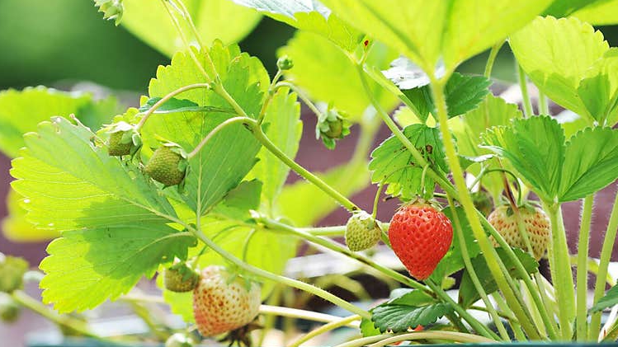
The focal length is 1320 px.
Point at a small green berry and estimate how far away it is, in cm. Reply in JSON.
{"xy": [167, 165], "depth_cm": 48.4}
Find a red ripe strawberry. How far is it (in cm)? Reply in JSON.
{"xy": [420, 237], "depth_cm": 48.4}
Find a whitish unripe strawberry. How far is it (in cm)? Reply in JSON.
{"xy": [224, 301], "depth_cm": 55.6}
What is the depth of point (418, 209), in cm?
49.0
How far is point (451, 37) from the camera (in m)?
0.442
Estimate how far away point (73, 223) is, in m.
0.519
